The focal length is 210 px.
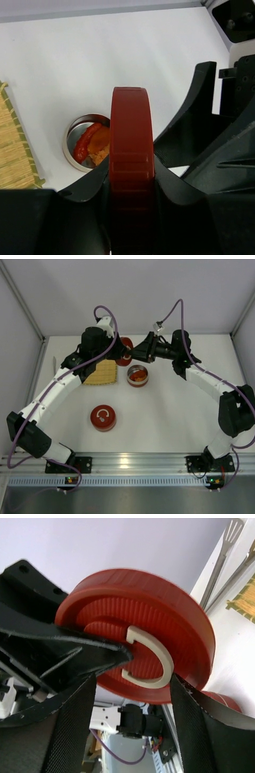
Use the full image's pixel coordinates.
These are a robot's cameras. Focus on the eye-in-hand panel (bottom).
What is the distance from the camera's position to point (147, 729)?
58.7 cm

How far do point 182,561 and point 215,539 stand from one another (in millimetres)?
116

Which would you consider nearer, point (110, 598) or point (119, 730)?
point (110, 598)

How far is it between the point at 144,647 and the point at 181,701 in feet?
0.147

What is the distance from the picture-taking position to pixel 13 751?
0.053 m

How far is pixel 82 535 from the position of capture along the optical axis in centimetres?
59.8

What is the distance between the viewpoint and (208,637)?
0.403 ft

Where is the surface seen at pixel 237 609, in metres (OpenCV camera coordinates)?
(0.232, -0.077, 0.428)

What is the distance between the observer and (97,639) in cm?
14.0

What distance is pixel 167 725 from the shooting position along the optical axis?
0.589 metres

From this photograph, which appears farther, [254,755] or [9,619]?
[9,619]

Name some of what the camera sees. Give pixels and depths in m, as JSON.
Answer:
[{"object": "whitish C-shaped handle", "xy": [166, 661], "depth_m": 0.133}]

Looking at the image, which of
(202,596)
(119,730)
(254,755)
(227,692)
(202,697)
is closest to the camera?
(254,755)

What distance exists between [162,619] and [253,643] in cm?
35.7

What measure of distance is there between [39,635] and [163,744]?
54.9 cm

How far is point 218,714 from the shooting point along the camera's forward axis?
0.245 ft

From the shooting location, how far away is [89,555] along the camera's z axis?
0.629m

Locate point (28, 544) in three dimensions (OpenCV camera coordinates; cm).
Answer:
(-28.1, -28.4, 59.7)
